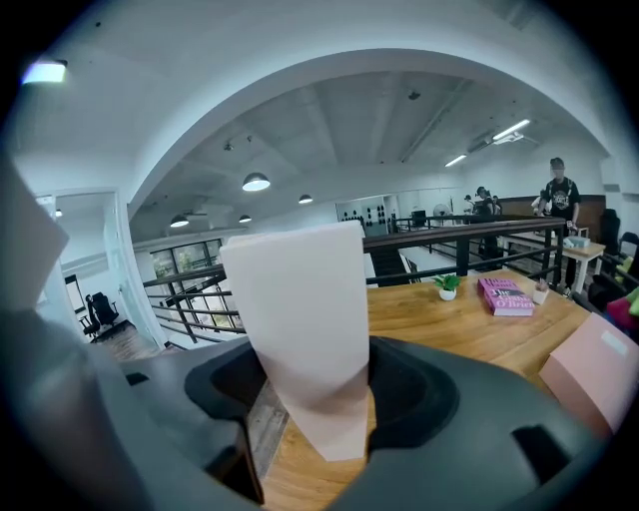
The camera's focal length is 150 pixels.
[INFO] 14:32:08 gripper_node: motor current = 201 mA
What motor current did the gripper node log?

It logged a motor current of 201 mA.

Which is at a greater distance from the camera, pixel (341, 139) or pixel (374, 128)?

pixel (341, 139)

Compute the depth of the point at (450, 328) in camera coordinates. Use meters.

0.32m

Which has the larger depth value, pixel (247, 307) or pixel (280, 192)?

pixel (280, 192)

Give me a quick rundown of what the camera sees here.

A gripper is over a wooden table in a bright indoor space with a wide arch and ceiling lights. A pale, box-like object is between its jaws, and other small items sit on the table. People are visible in the background past a dark railing.

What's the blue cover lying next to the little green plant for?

It's pink, not blue; can't tell its purpose.

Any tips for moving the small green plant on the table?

Grip the pot, not the leaves, and keep it upright.

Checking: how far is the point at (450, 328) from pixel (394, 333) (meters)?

0.17m

